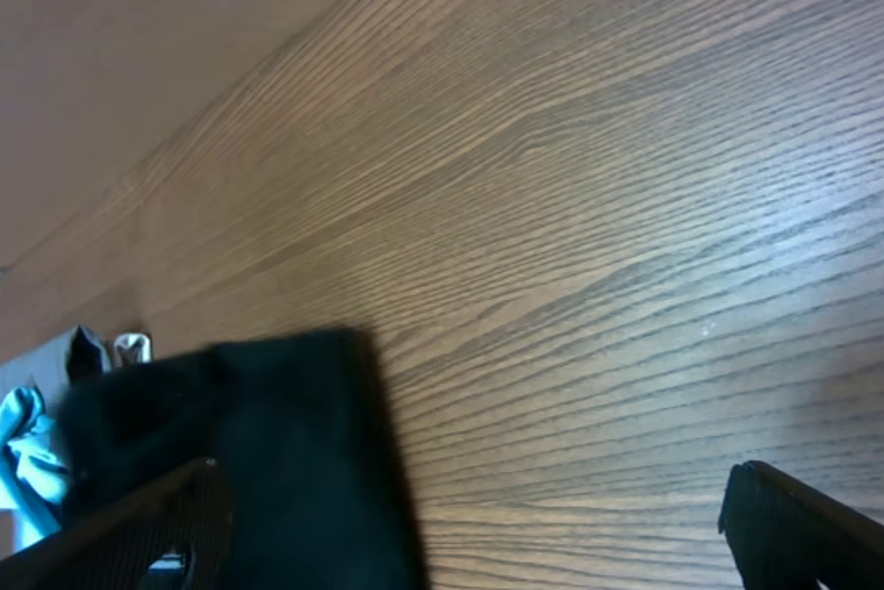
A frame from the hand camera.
**Question:** Give me the side offset to the black fabric at (334,490), measured from the fingertips. In metres, please. Leave out the unit. Use signs: + is right.
**Answer:** -0.100

**Question:** Find the depth of the black fabric at (334,490). In metres, please. Leave out the unit.
**Answer:** 0.370

**Question:** My hand camera: how far up or down to the black fabric at (334,490) from my aim? In metres, please. Leave out the unit. Positive means down.
**Answer:** 0.208

